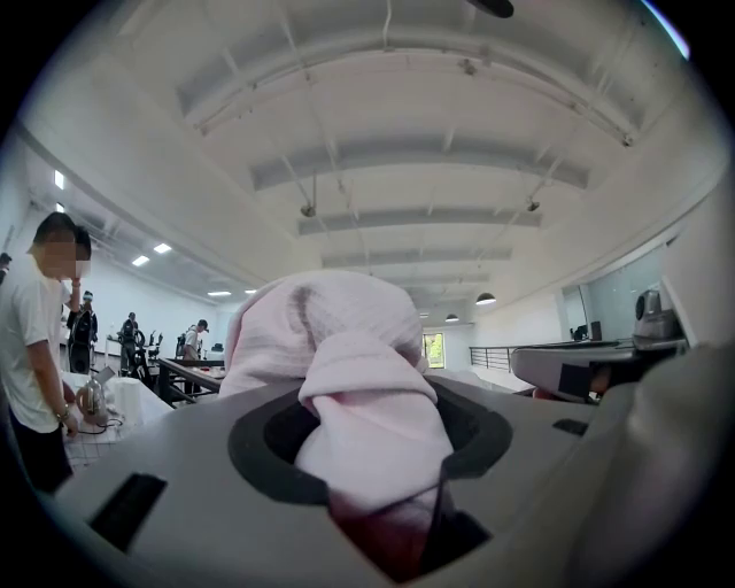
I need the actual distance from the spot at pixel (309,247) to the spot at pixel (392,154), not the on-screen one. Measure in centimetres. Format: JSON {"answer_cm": 297.2}
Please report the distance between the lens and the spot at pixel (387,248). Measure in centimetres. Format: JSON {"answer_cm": 454.9}
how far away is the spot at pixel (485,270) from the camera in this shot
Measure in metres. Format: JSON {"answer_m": 5.195}
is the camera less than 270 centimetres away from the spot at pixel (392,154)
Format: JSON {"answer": true}
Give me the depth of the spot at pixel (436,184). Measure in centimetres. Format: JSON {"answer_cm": 245.6}
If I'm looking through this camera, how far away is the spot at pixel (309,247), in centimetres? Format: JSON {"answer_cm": 416.5}
